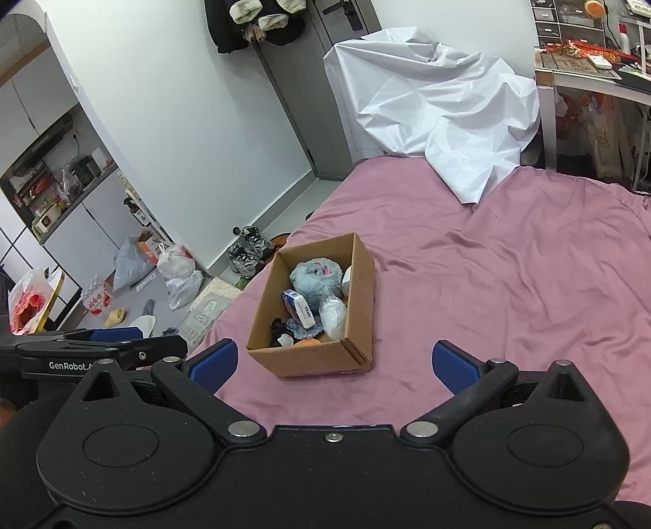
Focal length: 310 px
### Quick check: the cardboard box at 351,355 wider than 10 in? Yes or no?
no

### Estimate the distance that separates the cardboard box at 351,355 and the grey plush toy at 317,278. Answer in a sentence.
The Euclidean distance from the cardboard box at 351,355 to the grey plush toy at 317,278 measures 6.2 in.

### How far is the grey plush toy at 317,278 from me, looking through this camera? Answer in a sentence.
The grey plush toy at 317,278 is at a depth of 19.2 in.

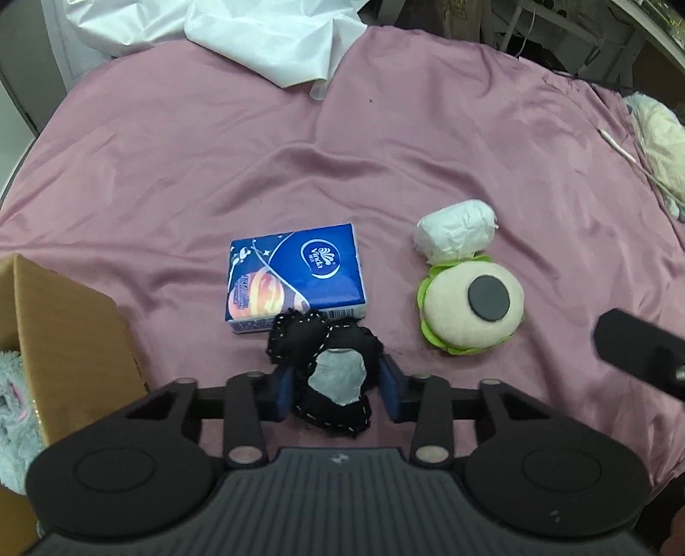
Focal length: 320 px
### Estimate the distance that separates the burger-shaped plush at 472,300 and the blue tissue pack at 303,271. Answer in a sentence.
The Euclidean distance from the burger-shaped plush at 472,300 to the blue tissue pack at 303,271 measures 3.3 in.

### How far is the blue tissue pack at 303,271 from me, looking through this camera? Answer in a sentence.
The blue tissue pack at 303,271 is at a depth of 6.3 in.

